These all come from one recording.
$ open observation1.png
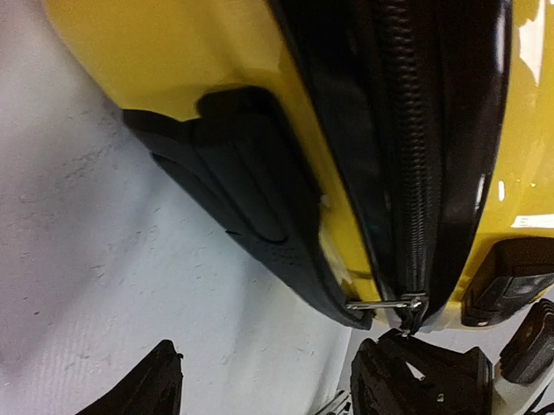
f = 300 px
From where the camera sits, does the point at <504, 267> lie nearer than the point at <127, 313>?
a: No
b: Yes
b
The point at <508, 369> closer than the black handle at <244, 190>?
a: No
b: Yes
a
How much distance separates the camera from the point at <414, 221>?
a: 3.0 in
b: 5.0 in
a
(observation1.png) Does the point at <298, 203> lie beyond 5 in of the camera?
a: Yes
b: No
b
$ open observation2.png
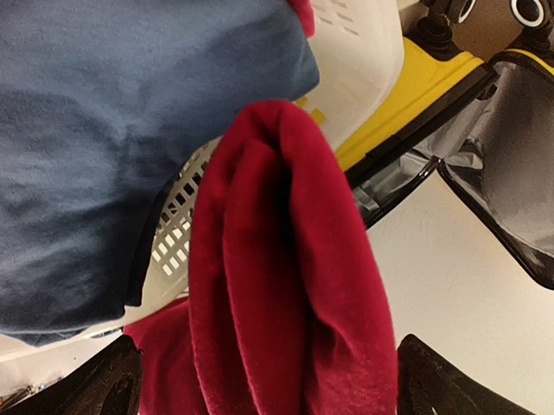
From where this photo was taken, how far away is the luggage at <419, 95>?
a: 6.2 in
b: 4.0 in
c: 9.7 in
c
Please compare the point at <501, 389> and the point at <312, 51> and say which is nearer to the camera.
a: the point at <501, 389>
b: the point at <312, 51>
b
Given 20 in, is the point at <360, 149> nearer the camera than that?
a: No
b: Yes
b
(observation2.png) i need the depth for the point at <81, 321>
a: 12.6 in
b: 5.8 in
b
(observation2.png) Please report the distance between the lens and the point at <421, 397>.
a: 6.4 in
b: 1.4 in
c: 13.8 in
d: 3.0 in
d
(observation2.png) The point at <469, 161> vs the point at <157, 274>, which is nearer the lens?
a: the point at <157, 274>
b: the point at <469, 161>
a
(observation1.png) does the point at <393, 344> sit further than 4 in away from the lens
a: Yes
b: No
a
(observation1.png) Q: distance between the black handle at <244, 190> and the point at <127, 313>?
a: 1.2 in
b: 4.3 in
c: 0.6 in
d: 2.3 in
b
